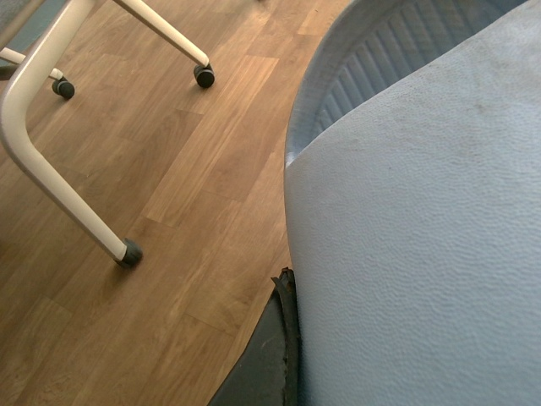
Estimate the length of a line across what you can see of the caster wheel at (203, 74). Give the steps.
Real span ≈ 6.0 cm
Endpoints: (201, 66), (208, 87)
Apparent span = √((208 - 201)² + (87 - 66)²) = 22 px
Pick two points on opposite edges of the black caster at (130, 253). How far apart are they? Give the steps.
Real span ≈ 5.3 cm
Endpoints: (126, 268), (134, 243)
Apparent span = √((134 - 126)² + (268 - 243)²) = 26 px
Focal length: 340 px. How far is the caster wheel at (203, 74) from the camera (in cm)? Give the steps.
Distance = focal length · real span / apparent span = 340 · 6.0 / 22 = 92.7 cm
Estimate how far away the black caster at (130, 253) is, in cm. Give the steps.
Distance = focal length · real span / apparent span = 340 · 5.3 / 26 = 69.3 cm
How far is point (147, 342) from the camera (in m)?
0.61
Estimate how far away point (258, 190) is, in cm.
70.9
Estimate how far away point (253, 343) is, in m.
0.07
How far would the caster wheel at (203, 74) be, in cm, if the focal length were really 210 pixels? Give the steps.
Distance = focal length · real span / apparent span = 210 · 6.0 / 22 = 57.3 cm
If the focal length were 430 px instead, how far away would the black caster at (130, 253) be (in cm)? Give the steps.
Distance = focal length · real span / apparent span = 430 · 5.3 / 26 = 87.7 cm
